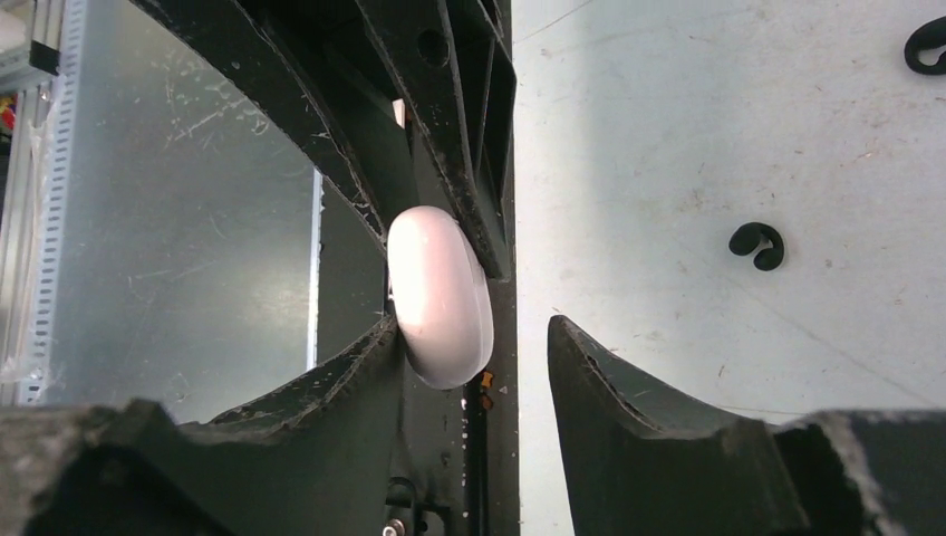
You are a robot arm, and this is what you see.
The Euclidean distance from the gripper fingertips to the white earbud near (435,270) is 3 cm.
